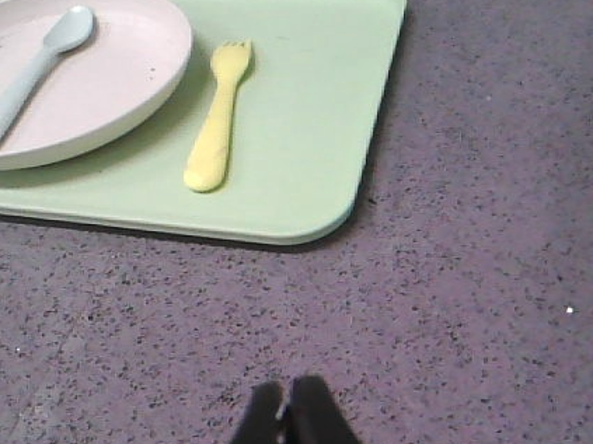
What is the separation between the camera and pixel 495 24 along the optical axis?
18.84 inches

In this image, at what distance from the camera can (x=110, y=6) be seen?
51.2 centimetres

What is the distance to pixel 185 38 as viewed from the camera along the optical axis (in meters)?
0.45

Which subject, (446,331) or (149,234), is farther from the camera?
(149,234)

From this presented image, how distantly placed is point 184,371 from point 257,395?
0.20m

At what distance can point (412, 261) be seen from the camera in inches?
12.98

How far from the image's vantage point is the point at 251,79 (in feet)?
1.49

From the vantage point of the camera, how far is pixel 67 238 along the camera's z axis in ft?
1.19

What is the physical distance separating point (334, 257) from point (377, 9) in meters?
0.24

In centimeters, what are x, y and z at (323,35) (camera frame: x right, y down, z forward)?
(1.8, -12.9, 48.5)

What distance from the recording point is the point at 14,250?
35.8 centimetres

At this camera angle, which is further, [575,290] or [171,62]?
[171,62]

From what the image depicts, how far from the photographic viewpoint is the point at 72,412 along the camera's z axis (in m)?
0.29

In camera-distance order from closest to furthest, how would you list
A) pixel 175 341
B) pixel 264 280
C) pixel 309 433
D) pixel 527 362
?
pixel 309 433
pixel 527 362
pixel 175 341
pixel 264 280

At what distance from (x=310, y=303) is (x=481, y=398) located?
8.6 cm

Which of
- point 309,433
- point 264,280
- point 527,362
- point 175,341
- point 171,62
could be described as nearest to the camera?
point 309,433

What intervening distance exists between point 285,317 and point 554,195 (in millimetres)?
153

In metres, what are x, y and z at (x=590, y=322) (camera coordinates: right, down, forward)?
(0.125, 0.043, 0.296)

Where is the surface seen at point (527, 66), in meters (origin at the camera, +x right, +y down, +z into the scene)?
(0.144, -0.097, 0.439)

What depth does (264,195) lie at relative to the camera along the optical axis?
0.37 m

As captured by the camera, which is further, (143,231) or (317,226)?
(143,231)

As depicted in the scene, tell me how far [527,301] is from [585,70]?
0.628 ft

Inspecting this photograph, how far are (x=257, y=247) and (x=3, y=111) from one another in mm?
198
